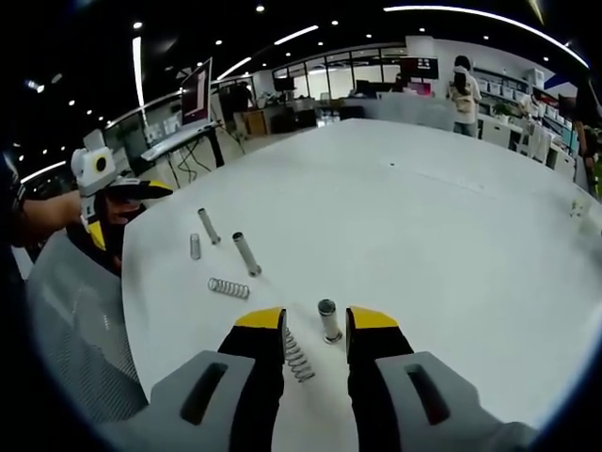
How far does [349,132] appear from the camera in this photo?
0.748 m

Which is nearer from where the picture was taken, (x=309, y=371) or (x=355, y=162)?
(x=309, y=371)

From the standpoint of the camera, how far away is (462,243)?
202 mm

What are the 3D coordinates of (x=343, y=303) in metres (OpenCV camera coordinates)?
(0.032, 0.075, 0.176)

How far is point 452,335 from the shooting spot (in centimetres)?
12.1

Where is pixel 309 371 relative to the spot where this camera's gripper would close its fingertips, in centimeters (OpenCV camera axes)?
(-0.4, 5.5, 0.2)

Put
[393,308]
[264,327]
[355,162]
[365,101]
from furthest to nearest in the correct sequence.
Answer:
1. [365,101]
2. [355,162]
3. [393,308]
4. [264,327]

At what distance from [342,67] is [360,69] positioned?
0.514m

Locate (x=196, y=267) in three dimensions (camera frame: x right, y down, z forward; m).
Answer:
(-0.159, 0.061, 0.243)

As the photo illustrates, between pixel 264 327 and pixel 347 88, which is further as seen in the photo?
pixel 347 88

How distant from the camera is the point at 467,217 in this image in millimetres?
237

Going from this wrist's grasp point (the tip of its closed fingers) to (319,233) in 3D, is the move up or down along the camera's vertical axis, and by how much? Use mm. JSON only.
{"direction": "up", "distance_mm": 50}

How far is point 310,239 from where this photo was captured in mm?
258

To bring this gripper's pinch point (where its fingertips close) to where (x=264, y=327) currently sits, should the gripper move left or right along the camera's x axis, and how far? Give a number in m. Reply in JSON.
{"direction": "left", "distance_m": 0.025}

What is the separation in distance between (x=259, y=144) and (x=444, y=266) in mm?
4152

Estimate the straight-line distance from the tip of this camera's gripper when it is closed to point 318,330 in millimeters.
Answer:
45

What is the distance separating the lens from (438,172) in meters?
0.369

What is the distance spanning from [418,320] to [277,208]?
26.7 centimetres

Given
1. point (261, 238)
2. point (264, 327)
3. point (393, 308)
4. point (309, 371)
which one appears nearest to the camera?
point (264, 327)

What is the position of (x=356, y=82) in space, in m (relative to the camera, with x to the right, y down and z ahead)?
(1.149, -3.492, 3.918)

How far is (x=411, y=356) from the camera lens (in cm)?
5.4

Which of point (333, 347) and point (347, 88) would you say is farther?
point (347, 88)

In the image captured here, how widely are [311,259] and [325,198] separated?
0.139m

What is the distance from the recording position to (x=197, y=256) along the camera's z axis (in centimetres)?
25.8

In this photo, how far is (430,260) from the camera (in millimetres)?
195

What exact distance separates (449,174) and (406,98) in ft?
2.685

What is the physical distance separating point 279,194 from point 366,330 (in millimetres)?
326
